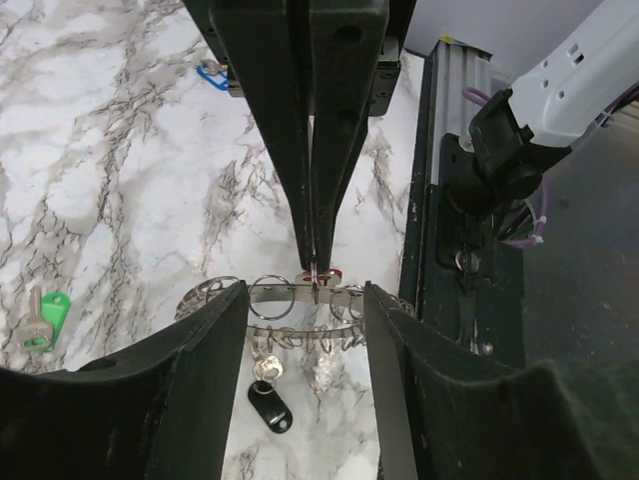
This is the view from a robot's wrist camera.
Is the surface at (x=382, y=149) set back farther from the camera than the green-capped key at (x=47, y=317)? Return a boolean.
True
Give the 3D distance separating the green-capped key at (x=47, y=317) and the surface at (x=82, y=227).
3 inches.
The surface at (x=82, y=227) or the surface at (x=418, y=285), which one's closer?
The surface at (x=82, y=227).
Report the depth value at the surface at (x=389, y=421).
3 inches.
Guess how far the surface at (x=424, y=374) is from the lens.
3 inches.
